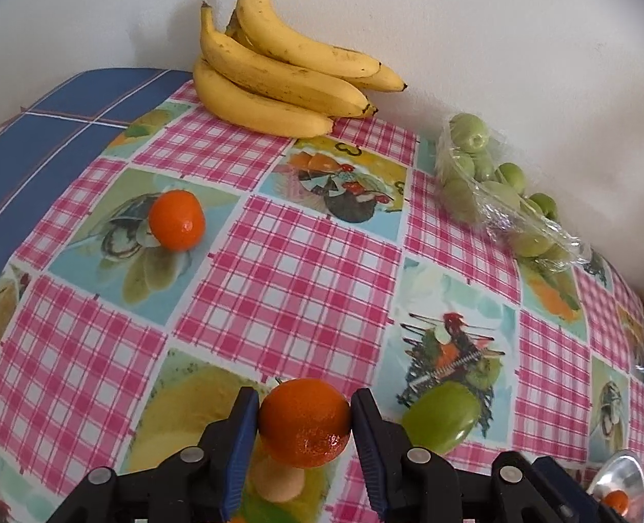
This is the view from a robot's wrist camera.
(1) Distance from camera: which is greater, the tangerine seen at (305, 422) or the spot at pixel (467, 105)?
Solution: the spot at pixel (467, 105)
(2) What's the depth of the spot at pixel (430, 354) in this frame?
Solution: about 0.197 m
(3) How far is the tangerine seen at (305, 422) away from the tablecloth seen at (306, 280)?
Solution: about 0.116 m
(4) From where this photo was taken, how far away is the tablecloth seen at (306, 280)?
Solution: about 0.207 m
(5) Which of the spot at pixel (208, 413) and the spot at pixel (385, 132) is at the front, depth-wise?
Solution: the spot at pixel (208, 413)
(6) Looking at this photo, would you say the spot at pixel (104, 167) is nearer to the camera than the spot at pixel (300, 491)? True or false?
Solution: false
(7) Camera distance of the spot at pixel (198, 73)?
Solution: about 0.273 m
